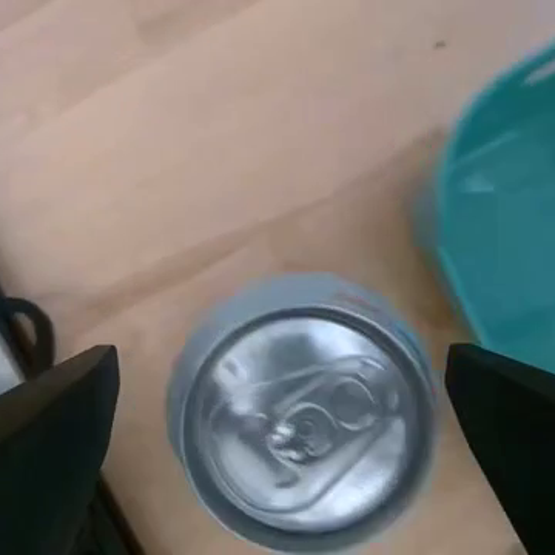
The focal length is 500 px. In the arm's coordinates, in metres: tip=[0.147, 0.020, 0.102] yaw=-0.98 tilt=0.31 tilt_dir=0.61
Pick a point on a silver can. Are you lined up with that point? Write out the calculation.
Silver can: pixel (301, 410)
Where the gripper would land: (284, 369)
Error right in the image: about 0.004 m
Error up in the image: about -0.007 m
Image right, in the arm's axes = (cos(yaw), sin(yaw)) = (cos(-0.98), sin(-0.98)) = (0.557, -0.830)
Image up, in the arm's axes = (-sin(yaw), cos(yaw)) = (0.830, 0.557)
Move = error right * image right + error up * image up = 0.004 * (0.557, -0.830) + (-0.007) * (0.830, 0.557) = (-0.004, -0.007) m
Goal = tip + move = (0.147, 0.020) + (-0.004, -0.007) = (0.143, 0.013) m
Length of the move = sqrt((-0.004)^2 + (-0.007)^2) = 0.008 m
Lined up (within 0.02 m)? 0.008 < 0.02, so yes
